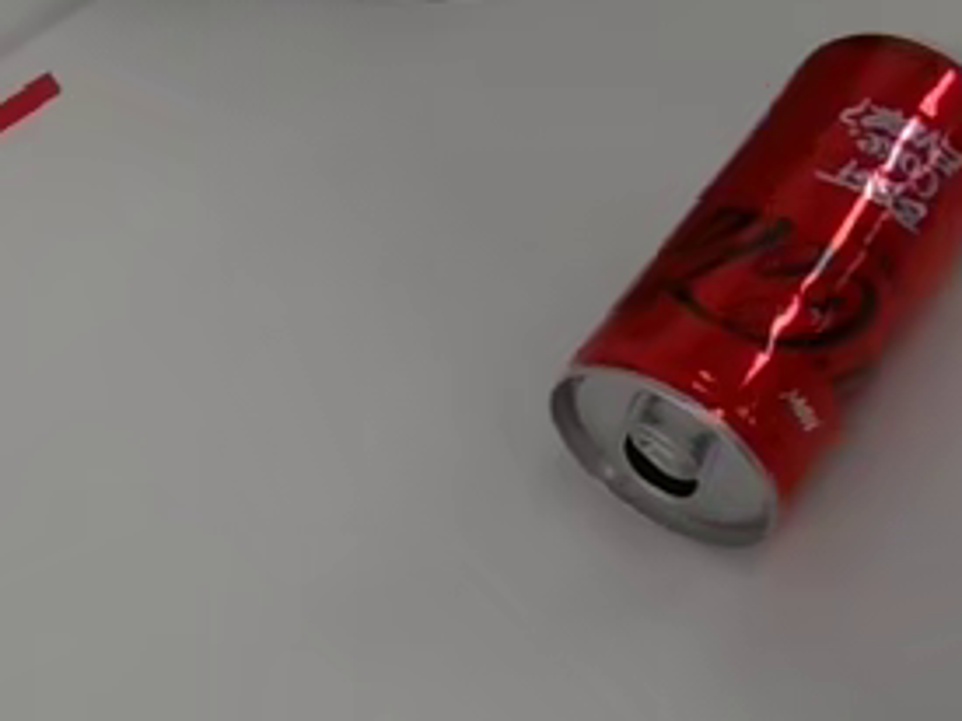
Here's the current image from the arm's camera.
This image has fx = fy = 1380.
How far should the jaws open to grab the red can at <746, 344>? [mm] 47 millimeters
